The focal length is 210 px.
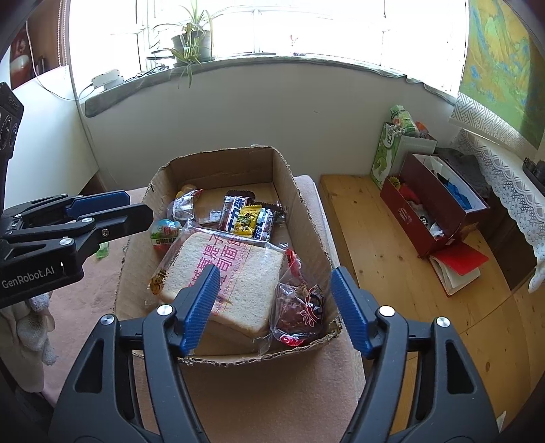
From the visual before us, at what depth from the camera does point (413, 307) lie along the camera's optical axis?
40.1cm

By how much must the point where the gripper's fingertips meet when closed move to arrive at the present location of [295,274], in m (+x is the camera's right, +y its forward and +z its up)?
(0.016, 0.026, -0.009)

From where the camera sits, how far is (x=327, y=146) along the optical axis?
0.709 metres

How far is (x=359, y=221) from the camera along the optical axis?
2.024ft

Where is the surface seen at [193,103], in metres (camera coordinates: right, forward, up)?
(-0.255, 0.563, 0.355)

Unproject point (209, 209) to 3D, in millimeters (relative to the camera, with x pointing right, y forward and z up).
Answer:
(-90, 284, 9)

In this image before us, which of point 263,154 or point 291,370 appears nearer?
point 291,370

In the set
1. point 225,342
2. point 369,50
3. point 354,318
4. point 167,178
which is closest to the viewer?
point 354,318

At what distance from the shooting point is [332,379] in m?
0.131

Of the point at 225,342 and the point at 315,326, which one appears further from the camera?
the point at 225,342

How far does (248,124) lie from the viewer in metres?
0.638

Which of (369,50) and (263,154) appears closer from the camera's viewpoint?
(263,154)

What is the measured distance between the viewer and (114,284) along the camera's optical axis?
19.6 cm

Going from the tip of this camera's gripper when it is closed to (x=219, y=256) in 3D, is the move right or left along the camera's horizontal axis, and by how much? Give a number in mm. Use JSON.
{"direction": "left", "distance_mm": 49}

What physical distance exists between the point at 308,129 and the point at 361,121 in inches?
7.67

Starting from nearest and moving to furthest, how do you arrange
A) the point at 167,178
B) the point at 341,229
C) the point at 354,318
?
the point at 354,318 → the point at 167,178 → the point at 341,229

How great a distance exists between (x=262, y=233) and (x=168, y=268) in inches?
4.08

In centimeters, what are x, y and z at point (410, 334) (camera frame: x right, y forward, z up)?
(5.4, 6.0, -4.7)

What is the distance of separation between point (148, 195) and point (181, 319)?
202 millimetres

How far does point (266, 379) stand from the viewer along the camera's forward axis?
137mm

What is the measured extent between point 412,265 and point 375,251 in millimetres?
124

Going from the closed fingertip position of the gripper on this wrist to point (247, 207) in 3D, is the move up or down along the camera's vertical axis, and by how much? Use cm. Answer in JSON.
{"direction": "up", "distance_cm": 4.6}

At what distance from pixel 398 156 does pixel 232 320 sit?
70.8cm

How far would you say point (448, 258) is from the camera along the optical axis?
1.460 feet

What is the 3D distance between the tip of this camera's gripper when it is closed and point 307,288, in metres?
0.036

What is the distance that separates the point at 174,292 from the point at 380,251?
539 mm

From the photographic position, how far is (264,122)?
63.8 cm
